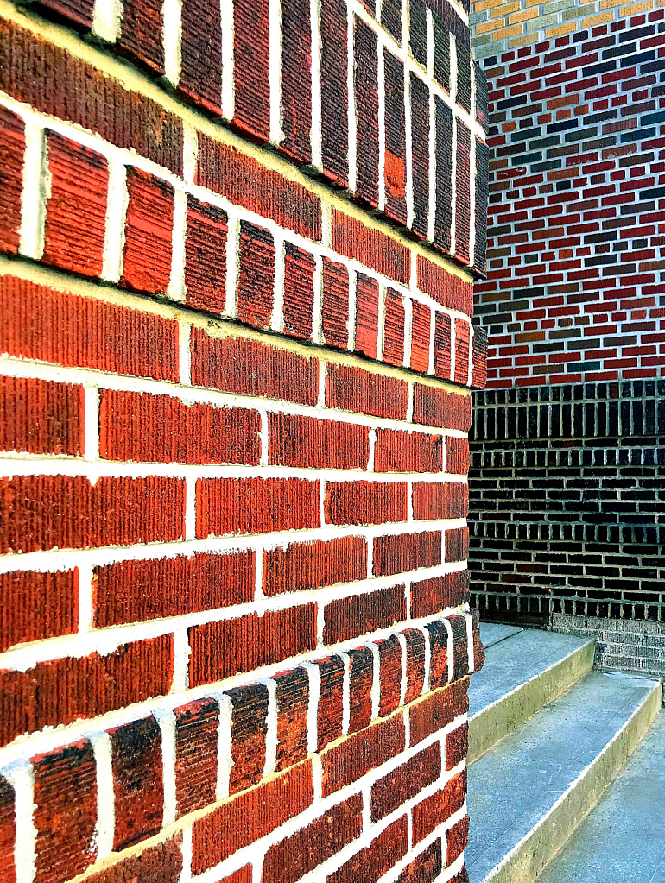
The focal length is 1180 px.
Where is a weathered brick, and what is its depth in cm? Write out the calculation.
Position in the image: (170, 585)
Edges: (94, 598), (253, 573)
Size in pixels = √((253 - 94)² + (598 - 573)²) = 161 px
Real size ≈ 14.5 cm
Distance = focal length · real size / size in pixels = 1180 · 14.5 / 161 = 106.3 cm
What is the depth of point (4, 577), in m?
0.98
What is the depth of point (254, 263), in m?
1.12
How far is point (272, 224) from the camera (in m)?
1.14
